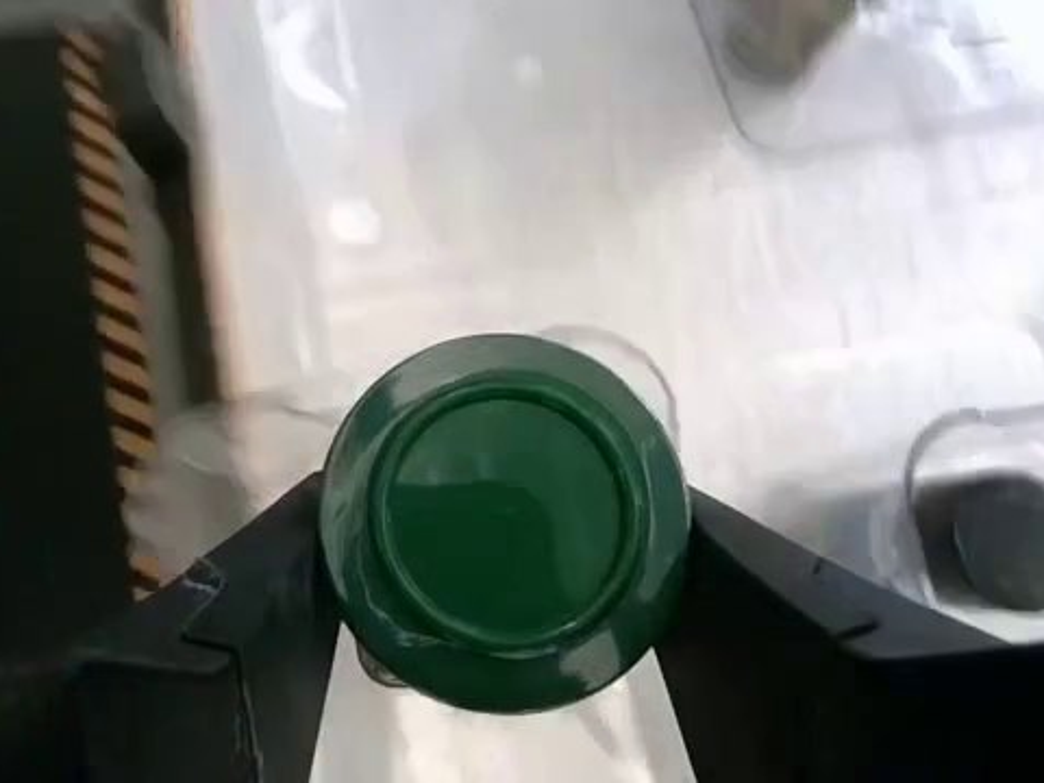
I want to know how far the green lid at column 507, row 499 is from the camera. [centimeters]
8.7 centimeters
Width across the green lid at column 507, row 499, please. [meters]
0.044 meters
